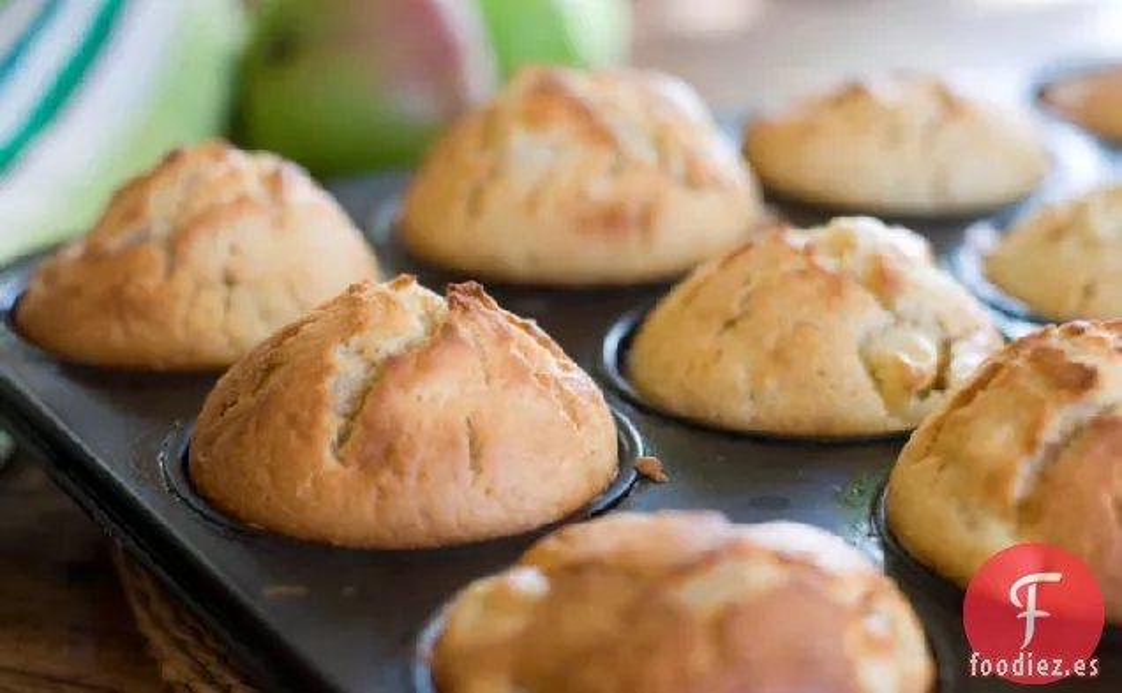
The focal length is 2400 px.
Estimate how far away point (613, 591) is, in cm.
34.6
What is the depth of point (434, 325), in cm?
41.7
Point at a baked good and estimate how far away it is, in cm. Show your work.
Location: (404, 424)
Edges: (196, 431), (613, 420)
Size in pixels = sqrt((613 - 196)**2 + (431 - 420)**2) = 417 px
True size ~ 7.0 cm
Distance from the camera = focal length * true size / size in pixels = 2400 * 7.0 / 417 = 40.3 cm
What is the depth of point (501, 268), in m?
0.53
